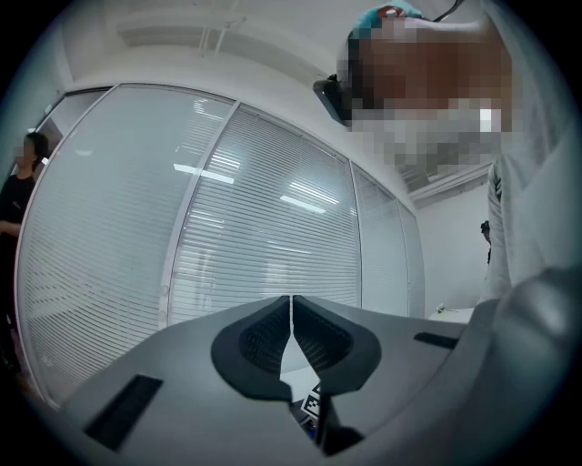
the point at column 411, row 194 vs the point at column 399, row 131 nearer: the point at column 399, row 131
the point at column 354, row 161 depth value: 1.23 m
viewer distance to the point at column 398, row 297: 1.16 m
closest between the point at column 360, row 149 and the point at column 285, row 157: the point at column 285, row 157
